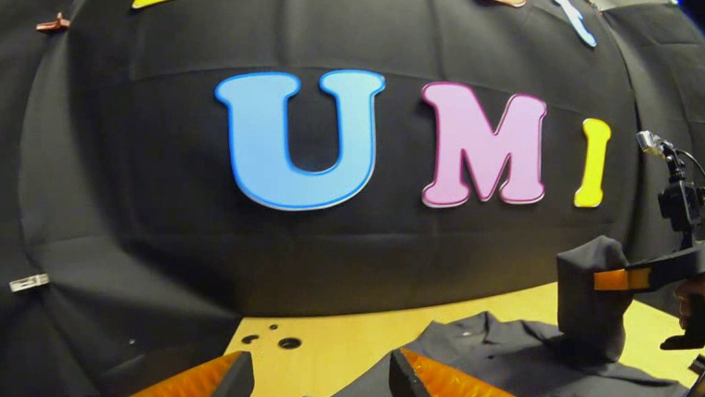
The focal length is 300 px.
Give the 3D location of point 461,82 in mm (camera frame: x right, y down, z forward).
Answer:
(253, -304, 603)

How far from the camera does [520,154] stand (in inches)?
25.59

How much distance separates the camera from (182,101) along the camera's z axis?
0.495 m

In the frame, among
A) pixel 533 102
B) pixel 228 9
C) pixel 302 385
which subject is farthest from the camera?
pixel 533 102

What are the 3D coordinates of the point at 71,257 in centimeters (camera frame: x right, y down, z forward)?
(-58.8, 12.7, 40.4)

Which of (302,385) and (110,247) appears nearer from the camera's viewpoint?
(302,385)

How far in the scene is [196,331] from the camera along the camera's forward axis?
1.966 ft

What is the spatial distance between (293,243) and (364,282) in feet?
0.660

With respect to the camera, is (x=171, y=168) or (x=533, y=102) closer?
(x=171, y=168)

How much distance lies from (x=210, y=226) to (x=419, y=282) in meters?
0.514

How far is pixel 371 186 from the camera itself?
61.2 centimetres

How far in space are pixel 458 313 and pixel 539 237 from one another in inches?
13.19

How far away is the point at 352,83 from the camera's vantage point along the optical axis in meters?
0.557

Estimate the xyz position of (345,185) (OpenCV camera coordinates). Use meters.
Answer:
(-0.014, -0.031, 0.593)

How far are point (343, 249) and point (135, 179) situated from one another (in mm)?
490

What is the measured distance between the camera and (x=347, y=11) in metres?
0.534

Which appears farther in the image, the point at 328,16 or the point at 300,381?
the point at 328,16

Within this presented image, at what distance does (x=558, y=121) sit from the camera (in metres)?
0.666

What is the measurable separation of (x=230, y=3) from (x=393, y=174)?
22.28 inches

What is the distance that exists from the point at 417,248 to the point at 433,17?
2.083ft

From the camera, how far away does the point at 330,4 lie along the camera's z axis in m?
0.523

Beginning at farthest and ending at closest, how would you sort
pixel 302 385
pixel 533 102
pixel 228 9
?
pixel 533 102 → pixel 228 9 → pixel 302 385

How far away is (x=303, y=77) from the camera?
538 mm
